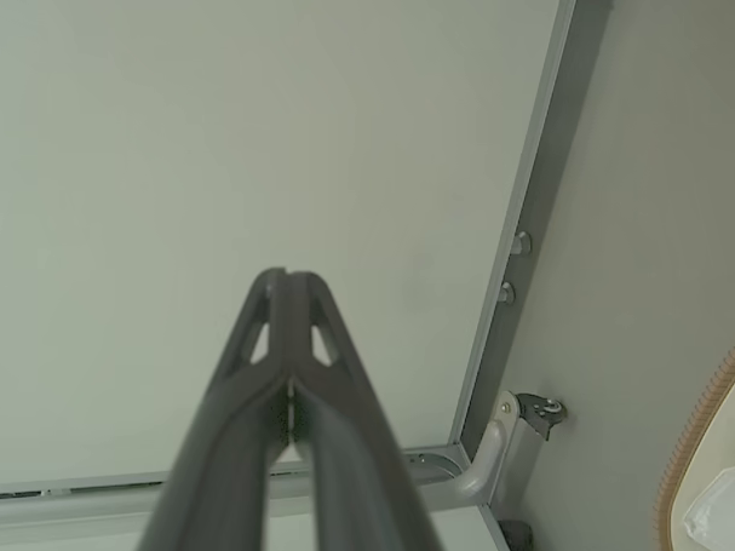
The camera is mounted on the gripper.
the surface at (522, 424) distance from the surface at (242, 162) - 0.604 meters
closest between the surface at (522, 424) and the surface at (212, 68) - the surface at (212, 68)
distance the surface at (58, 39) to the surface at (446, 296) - 0.606 meters
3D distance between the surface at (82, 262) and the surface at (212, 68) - 0.293 meters
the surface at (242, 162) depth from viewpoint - 0.696 meters
